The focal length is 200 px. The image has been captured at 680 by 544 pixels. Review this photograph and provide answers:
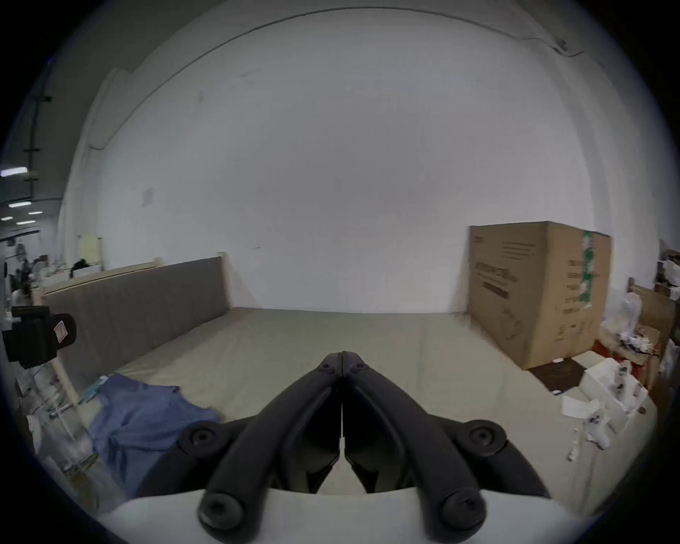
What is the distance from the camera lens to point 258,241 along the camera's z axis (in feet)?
3.811

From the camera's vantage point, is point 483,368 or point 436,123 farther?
point 436,123

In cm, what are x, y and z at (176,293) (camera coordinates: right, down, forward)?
(-82.5, 10.5, 79.1)

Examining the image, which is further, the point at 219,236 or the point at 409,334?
the point at 219,236

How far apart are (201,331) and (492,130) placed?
2.010 metres

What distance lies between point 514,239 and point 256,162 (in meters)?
1.404

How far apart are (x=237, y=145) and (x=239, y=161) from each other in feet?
0.432

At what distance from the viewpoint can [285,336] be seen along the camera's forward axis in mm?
843

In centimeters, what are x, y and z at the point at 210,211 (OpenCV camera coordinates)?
(-90.9, -42.4, 118.4)

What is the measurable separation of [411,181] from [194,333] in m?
1.376

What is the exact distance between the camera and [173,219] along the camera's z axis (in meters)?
1.253

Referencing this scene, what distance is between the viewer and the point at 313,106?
3.118 feet

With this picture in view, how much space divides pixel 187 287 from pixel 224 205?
0.600m

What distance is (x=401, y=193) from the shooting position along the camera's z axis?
0.984 meters

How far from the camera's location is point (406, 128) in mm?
900

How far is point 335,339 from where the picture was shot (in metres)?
0.814

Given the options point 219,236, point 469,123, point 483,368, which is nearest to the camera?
point 483,368

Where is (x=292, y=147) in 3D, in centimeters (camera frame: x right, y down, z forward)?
(-28.5, -74.3, 102.4)

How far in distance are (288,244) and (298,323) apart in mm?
451

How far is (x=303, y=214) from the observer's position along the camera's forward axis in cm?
108.9

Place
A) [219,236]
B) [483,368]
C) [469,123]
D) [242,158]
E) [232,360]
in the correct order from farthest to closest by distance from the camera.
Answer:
[219,236], [242,158], [469,123], [232,360], [483,368]

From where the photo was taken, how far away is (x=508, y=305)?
602 mm
